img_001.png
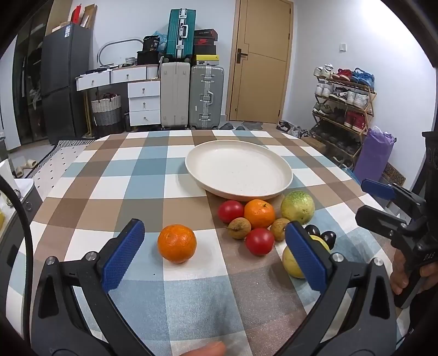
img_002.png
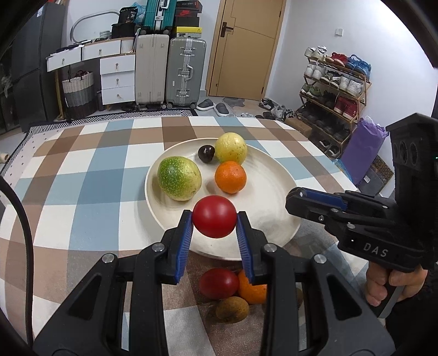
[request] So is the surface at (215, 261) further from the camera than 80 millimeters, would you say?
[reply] Yes
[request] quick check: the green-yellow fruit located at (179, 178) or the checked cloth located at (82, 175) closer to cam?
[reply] The green-yellow fruit
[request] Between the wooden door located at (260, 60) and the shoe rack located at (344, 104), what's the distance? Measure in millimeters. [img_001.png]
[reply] ~1714 millimeters
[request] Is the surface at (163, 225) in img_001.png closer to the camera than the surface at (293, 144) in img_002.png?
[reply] Yes
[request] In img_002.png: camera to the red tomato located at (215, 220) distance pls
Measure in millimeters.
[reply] ~113 millimeters
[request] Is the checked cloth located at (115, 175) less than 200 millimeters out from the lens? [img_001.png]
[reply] No
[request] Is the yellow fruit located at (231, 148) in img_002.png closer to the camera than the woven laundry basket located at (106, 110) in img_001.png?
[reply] Yes
